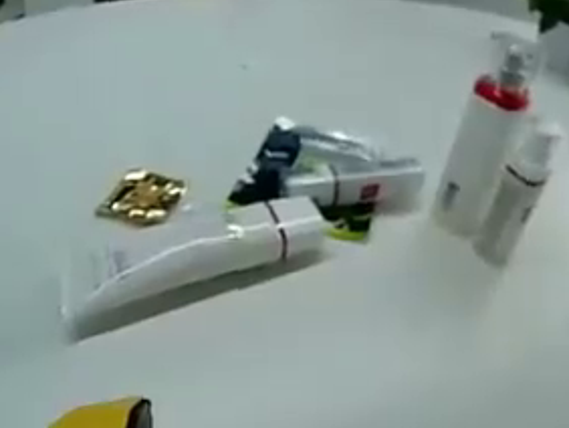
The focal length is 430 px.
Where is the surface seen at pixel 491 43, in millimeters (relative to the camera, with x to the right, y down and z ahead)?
(514, -449, 947)

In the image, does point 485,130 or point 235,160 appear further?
point 235,160

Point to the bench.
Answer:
[356, 410]

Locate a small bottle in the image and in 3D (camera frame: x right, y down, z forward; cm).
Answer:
(519,192), at (16.5, -1.6, 27.0)

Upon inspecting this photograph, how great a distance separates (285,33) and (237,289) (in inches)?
23.72

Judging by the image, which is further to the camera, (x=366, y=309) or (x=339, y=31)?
(x=339, y=31)

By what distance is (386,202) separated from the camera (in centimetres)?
36.7

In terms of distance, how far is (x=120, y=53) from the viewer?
24.14 inches

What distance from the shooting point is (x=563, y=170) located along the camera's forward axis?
45.6cm

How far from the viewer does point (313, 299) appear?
278mm

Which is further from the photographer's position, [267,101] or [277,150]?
[267,101]

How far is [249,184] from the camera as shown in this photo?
364mm

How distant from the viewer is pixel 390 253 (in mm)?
317

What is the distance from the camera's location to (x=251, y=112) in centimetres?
47.8

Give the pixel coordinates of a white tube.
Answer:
[198, 265]

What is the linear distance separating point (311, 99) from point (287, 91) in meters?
0.04

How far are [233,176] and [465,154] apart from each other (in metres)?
0.20

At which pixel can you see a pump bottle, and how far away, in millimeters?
(481, 148), 292 millimeters

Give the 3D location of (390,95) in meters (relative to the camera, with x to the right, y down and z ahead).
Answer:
(0.140, -0.162, 0.554)

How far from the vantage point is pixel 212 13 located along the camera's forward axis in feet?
2.74
